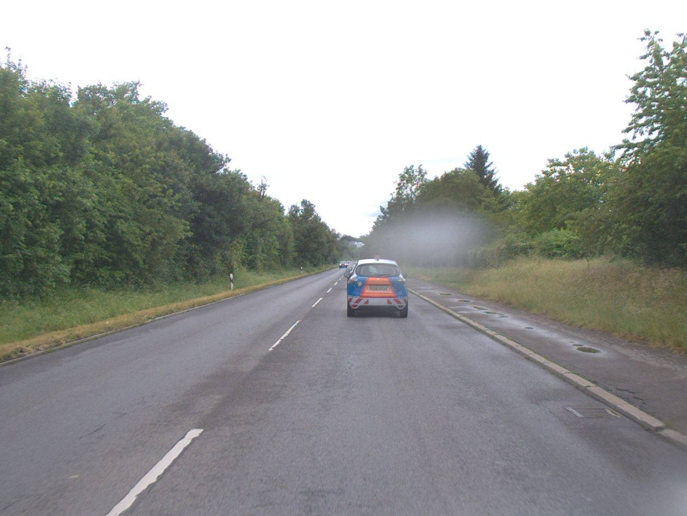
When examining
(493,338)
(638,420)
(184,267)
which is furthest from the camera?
(184,267)

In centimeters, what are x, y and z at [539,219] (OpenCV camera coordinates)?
(1414, -262, 5210)

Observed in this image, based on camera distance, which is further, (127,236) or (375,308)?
(127,236)

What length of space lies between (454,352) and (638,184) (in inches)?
533

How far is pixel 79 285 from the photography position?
28.7 meters

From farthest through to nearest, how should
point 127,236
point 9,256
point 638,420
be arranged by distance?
1. point 127,236
2. point 9,256
3. point 638,420

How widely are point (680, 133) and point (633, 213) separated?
436cm

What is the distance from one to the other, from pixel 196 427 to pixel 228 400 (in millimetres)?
1300

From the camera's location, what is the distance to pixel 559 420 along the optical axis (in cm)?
718

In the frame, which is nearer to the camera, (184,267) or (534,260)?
(534,260)

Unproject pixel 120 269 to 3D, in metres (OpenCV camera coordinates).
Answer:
(-9.20, 0.45, 30.49)

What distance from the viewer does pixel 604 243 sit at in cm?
2549

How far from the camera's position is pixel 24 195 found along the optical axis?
21378mm

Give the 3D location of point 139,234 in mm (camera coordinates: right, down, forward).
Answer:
(-8388, -927, 30336)

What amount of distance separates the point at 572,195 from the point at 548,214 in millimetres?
2343

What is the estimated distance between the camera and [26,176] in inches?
840

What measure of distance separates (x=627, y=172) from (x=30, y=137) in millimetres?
19045

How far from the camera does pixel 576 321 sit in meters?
15.8

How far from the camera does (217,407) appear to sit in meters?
7.75

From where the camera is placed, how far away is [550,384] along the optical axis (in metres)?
9.14

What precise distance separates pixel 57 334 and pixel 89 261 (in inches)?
426

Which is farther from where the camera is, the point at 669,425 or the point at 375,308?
the point at 375,308

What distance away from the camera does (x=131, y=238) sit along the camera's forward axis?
30.0m
